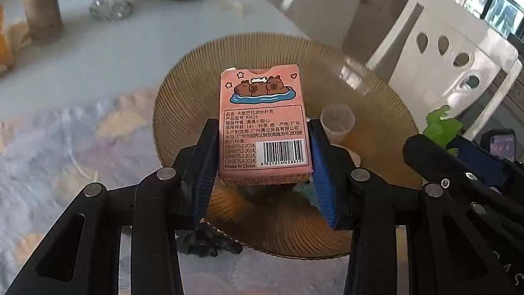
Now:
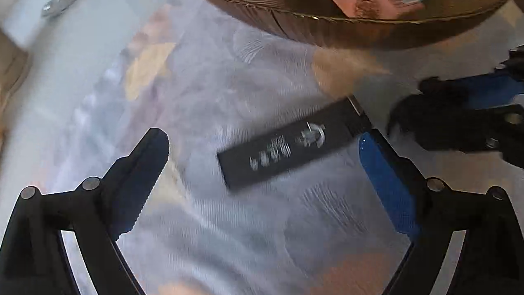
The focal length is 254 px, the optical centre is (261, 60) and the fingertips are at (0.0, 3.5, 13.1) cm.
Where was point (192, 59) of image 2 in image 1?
[145, 142]
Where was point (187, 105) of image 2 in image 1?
[123, 165]
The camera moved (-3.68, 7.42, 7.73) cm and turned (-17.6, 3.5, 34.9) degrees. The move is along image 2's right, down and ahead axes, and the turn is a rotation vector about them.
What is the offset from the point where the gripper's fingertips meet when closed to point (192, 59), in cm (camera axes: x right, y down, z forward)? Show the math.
Same point in image 1: (145, 142)
Lens distortion: too large to triangulate
Estimated depth ≈ 18.4 cm
Right of the camera = (x − centre x) × depth ÷ focal length = (192 − 261) × 18.4 ÷ 254 = -5.0 cm
Down from the camera = (y − centre y) × depth ÷ focal length = (59 − 60) × 18.4 ÷ 254 = -0.1 cm
Offset = (right, down, depth) − fingertips = (-5.0, -0.1, 18.4) − (0.0, 3.5, 13.1) = (-5.0, -3.6, 5.3) cm
Between the fingers? no
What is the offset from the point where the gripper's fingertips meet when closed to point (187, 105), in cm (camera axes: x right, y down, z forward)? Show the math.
Same point in image 1: (123, 165)
Lens distortion: too large to triangulate
Estimated depth ≈ 16.1 cm
Right of the camera ≈ -4.9 cm
Down from the camera ≈ 2.9 cm
Offset = (right, down, depth) − fingertips = (-4.9, 2.9, 16.1) − (0.0, 3.5, 13.1) = (-4.9, -0.6, 3.0) cm
Between the fingers? no
